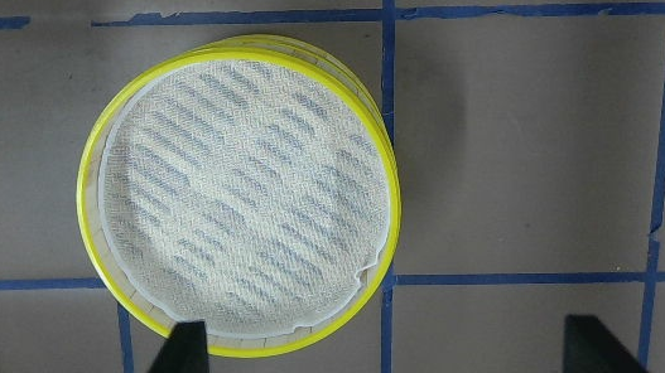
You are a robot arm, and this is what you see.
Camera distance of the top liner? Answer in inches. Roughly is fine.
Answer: 17 inches
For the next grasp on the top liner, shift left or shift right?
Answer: left
